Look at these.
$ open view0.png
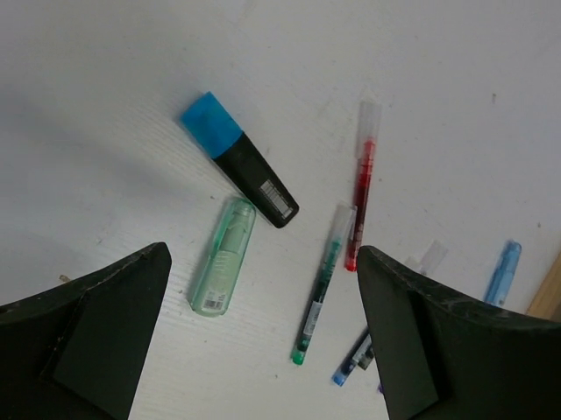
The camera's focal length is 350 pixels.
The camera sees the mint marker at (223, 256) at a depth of 235 millimeters.
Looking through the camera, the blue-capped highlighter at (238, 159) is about 222 millimeters away.
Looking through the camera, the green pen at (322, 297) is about 289 millimeters away.
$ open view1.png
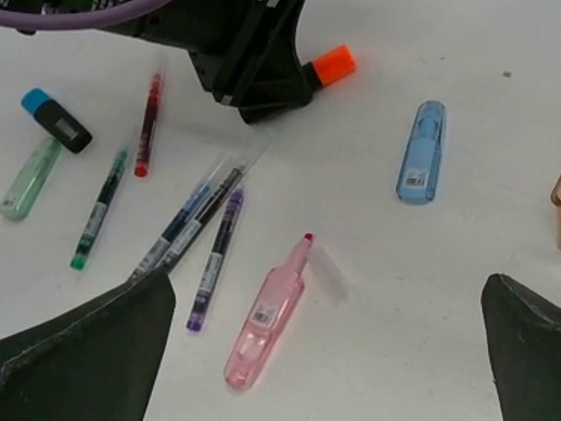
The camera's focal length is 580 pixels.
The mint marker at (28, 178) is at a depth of 561 millimeters.
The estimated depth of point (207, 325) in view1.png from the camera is 423 millimeters.
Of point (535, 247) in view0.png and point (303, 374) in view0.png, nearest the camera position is point (303, 374) in view0.png.
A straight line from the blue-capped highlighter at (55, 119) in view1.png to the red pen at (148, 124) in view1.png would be 104 millimeters long.
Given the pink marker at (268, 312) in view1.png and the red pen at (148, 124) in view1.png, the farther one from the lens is the red pen.
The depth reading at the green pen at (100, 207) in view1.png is 515 millimeters.
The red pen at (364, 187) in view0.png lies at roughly 286 millimeters from the camera.
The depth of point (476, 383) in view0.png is 63 millimeters.
